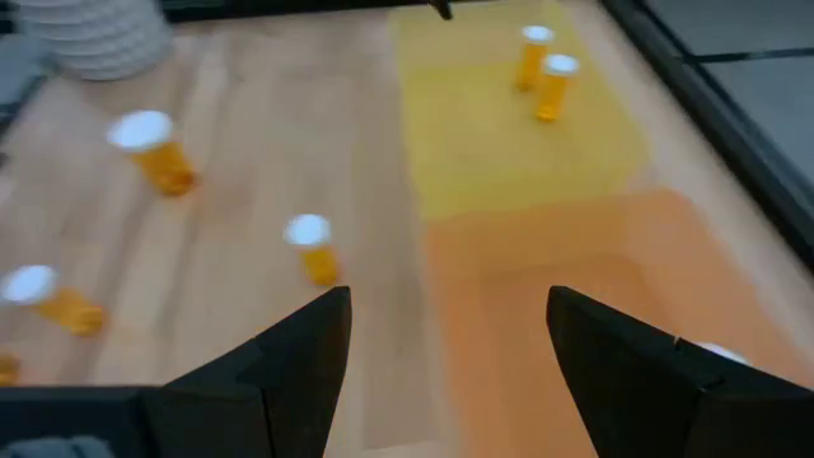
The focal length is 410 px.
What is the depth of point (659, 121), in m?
0.422
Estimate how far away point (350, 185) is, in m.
0.382
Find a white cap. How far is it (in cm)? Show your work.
Location: (140, 132)
Endpoints: (108, 131), (172, 131)
Apparent size = 172 - 108 = 64 px
Physical size: about 5.1 cm
Distance from the camera = focal length * physical size / apparent size = 410 * 5.1 / 64 = 32.7 cm
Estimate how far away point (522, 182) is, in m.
0.378
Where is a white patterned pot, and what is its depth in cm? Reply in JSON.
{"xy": [106, 37], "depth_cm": 45.2}
